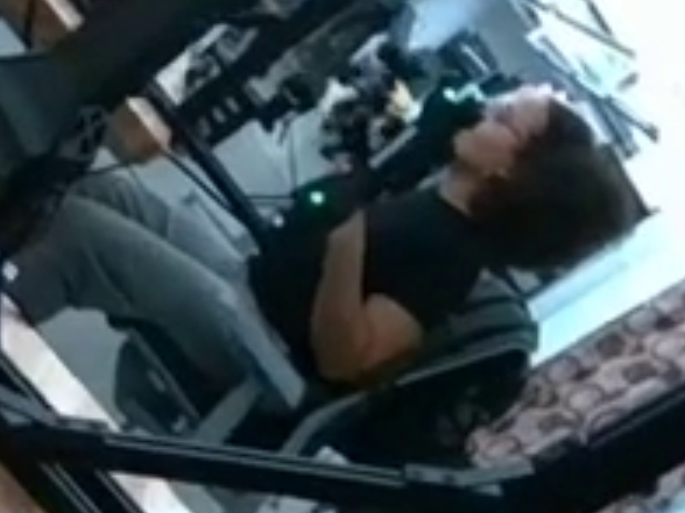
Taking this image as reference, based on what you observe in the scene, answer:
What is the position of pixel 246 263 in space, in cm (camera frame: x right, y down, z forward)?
(-17.0, 1.4, 196.5)

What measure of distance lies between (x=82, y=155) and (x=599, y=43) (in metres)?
4.738

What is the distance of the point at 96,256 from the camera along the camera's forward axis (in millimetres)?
1809

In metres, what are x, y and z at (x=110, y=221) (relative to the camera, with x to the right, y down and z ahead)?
(-0.372, -0.056, 1.792)

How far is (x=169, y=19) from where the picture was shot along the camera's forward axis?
1.977 ft

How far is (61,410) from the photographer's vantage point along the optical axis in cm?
77.6

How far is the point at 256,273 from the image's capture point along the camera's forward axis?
2.001 meters

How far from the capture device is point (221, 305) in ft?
6.228

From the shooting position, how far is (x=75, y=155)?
2.061 ft

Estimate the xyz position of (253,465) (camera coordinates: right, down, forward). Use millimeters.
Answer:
(-57, 132, 705)

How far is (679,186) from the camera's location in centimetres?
515.9

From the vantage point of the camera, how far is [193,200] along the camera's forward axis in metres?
1.869

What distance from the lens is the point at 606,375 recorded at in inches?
146.93
